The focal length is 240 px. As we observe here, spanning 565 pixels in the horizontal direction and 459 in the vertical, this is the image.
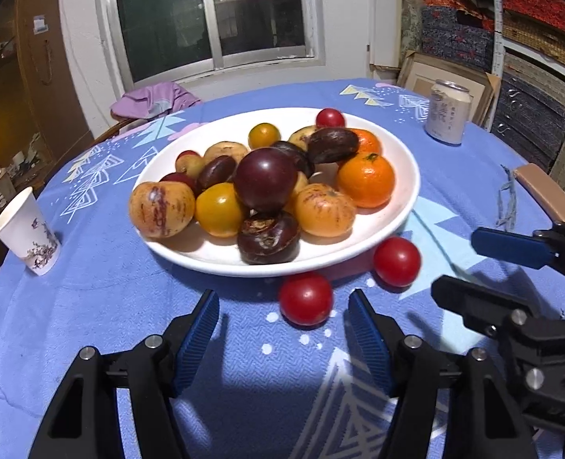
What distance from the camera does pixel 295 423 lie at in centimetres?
9.3

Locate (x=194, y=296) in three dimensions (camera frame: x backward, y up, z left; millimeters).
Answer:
(-151, -44, 59)

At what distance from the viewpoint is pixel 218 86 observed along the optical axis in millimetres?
1104

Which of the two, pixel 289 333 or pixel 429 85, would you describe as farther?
pixel 429 85

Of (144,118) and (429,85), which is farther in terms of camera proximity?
(429,85)

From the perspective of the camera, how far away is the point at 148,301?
0.149 m

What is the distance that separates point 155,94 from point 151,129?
613 mm

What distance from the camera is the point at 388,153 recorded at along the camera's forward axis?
0.215 meters

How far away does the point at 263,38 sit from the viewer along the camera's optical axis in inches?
41.79

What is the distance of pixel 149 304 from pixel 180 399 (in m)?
0.072

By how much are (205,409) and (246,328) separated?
5.5cm

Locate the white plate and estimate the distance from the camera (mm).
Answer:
[406,194], 159 mm

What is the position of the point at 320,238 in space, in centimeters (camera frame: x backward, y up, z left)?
(-16.2, -0.6, -2.5)

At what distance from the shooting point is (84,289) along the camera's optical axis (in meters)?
0.157

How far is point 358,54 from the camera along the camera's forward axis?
3.630 feet

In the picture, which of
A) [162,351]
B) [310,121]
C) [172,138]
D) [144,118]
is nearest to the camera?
[162,351]

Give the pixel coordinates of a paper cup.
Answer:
[26,232]

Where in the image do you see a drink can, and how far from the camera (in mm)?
(448,111), 248 mm

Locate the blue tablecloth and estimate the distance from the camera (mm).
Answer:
(90, 301), 149 mm

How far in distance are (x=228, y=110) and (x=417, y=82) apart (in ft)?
4.068

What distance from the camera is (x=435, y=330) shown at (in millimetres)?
117
